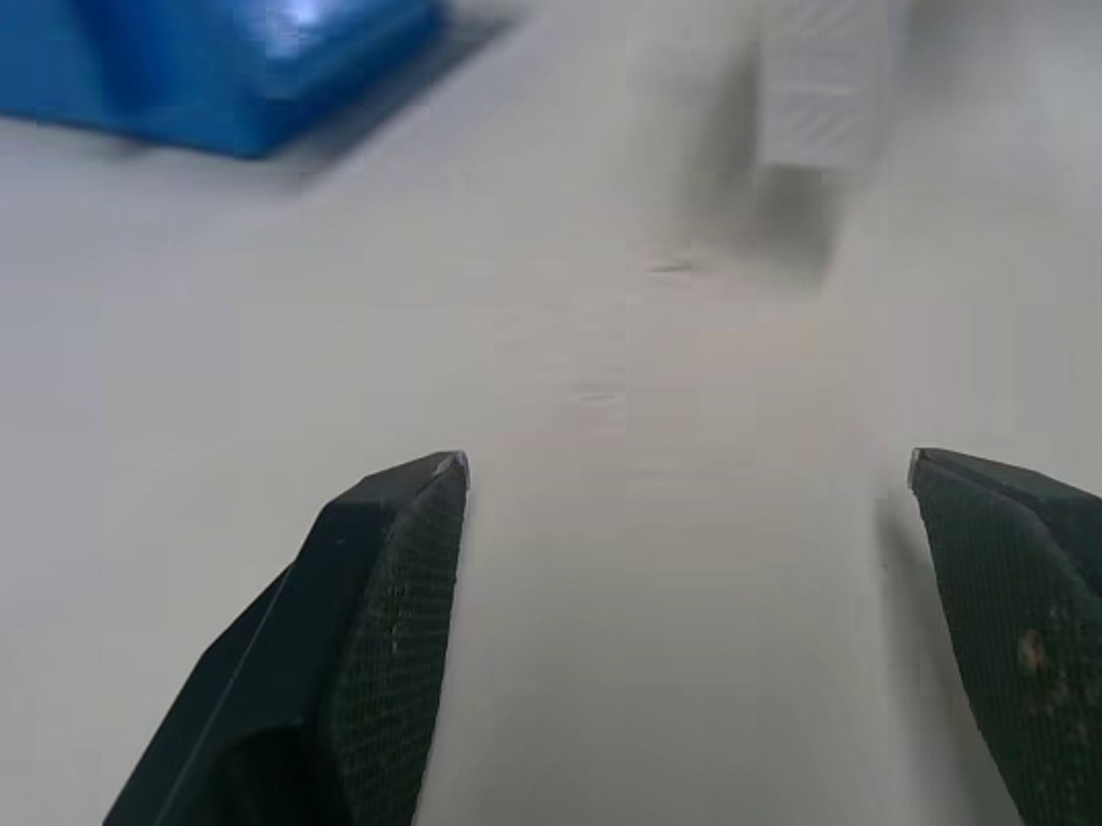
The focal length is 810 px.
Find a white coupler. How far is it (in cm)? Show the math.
Position in the image: (837, 37)
Opposite edges: (760, 33), (898, 47)
Size in the image = sqrt((898 - 760)^2 + (47 - 33)^2) = 139 px
Physical size: about 2.2 cm
Distance = focal length * physical size / size in the image = 810 * 2.2 / 139 = 12.8 cm
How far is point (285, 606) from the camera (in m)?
0.066
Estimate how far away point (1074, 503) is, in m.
0.075
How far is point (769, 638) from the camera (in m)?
0.097
